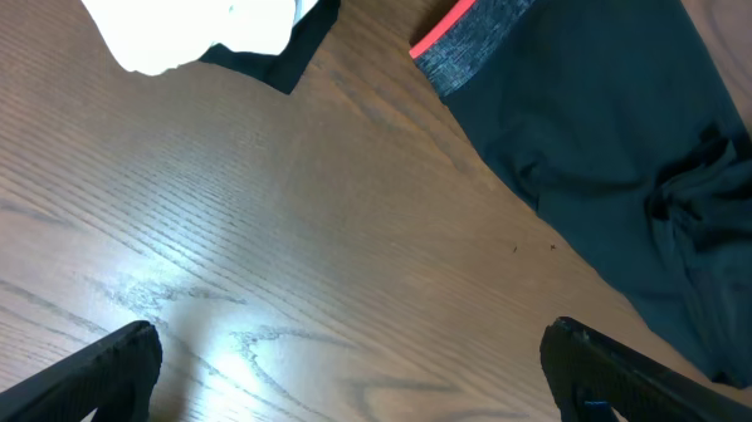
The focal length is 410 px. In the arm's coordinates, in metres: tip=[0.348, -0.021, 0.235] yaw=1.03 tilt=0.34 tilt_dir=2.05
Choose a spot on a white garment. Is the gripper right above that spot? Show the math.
White garment: at (166, 13)
Spot straight below the gripper: (296, 188)
Error right in the picture ≈ -0.079 m
Error up in the picture ≈ 0.117 m
Picture right, in the arm's axes = (cos(yaw), sin(yaw)) = (cos(1.03), sin(1.03)) = (0.515, 0.857)
Picture up, in the arm's axes = (-sin(yaw), cos(yaw)) = (-0.857, 0.515)
Move = error right * picture right + error up * picture up = -0.079 * (0.515, 0.857) + 0.117 * (-0.857, 0.515) = (-0.141, -0.007) m
Target = tip + move = (0.348, -0.021) + (-0.141, -0.007) = (0.207, -0.028) m
Distance to move = sqrt((-0.141)^2 + (-0.007)^2) = 0.141 m
Lined up (within 0.02 m)? 0.141 >= 0.02, so no
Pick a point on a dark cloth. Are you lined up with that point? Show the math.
Dark cloth: at (591, 107)
Spot straight below the gripper: (296, 188)
Error right in the picture ≈ 0.252 m
Error up in the picture ≈ 0.070 m
Picture right, in the arm's axes = (cos(yaw), sin(yaw)) = (cos(1.03), sin(1.03)) = (0.515, 0.857)
Picture up, in the arm's axes = (-sin(yaw), cos(yaw)) = (-0.857, 0.515)
Move = error right * picture right + error up * picture up = 0.252 * (0.515, 0.857) + 0.070 * (-0.857, 0.515) = (0.070, 0.252) m
Target = tip + move = (0.348, -0.021) + (0.070, 0.252) = (0.418, 0.231) m
Distance to move = sqrt(0.070^2 + 0.252^2) = 0.262 m
Lined up (within 0.02 m)? 0.262 >= 0.02, so no
